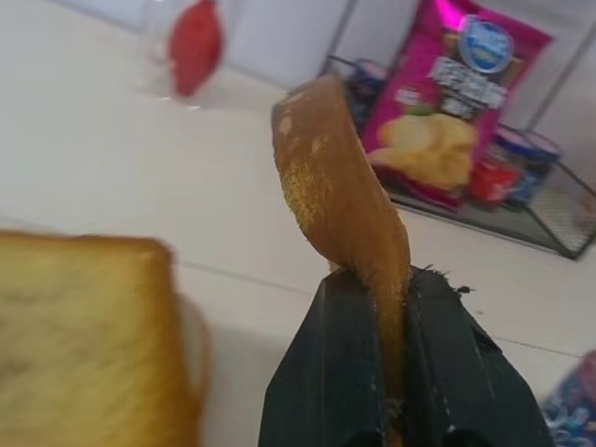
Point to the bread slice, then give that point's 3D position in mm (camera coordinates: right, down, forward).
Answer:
[339, 183], at (7, -6, 83)

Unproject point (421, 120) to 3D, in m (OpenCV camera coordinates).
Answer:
(0.110, -0.092, 0.445)

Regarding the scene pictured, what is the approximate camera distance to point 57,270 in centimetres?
19.4

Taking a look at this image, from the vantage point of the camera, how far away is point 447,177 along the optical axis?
480 millimetres

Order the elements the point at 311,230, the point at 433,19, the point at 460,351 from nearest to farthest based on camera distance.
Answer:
1. the point at 460,351
2. the point at 311,230
3. the point at 433,19

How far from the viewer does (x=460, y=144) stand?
0.459 meters

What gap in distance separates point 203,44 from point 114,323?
340mm

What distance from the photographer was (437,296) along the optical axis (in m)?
0.076

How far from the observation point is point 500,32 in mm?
434

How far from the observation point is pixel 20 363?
0.517 feet

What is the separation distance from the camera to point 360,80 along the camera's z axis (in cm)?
51.4

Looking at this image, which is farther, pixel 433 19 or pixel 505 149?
pixel 505 149

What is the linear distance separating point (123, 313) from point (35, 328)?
0.029 meters

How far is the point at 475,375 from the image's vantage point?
0.209ft

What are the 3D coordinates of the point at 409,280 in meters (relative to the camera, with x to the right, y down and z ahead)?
(0.018, 0.009, 0.081)

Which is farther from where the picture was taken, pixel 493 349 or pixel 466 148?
pixel 466 148

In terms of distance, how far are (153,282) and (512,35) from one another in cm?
38.8
